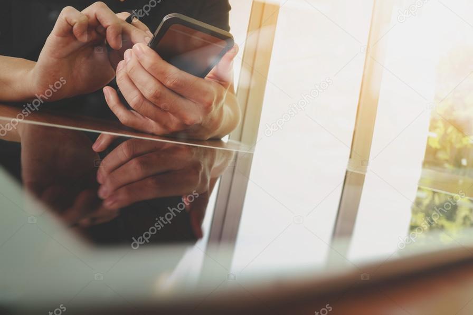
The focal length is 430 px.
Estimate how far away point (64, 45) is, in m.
0.483
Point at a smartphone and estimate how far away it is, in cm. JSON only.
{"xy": [190, 44], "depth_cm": 42.4}
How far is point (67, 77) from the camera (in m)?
0.521
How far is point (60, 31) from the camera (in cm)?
46.2
